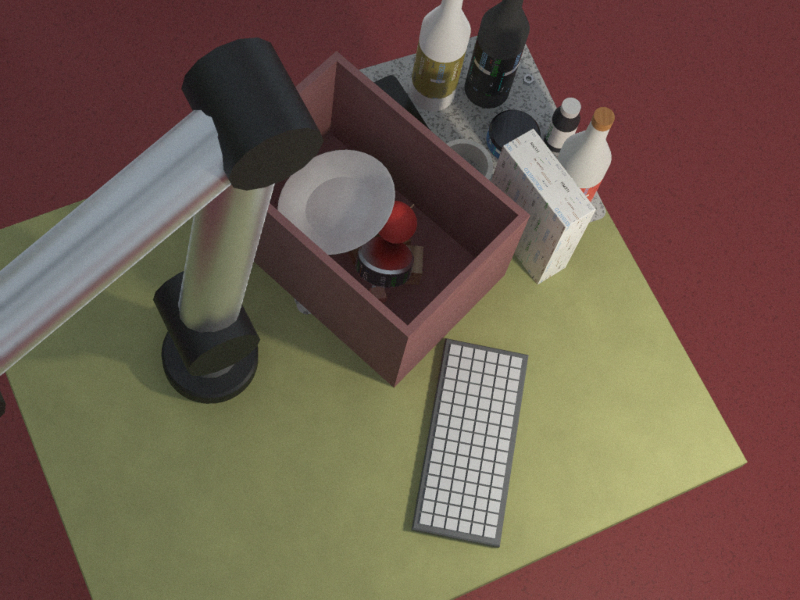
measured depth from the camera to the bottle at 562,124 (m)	2.1
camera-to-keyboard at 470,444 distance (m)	2.0
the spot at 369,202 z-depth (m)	2.0
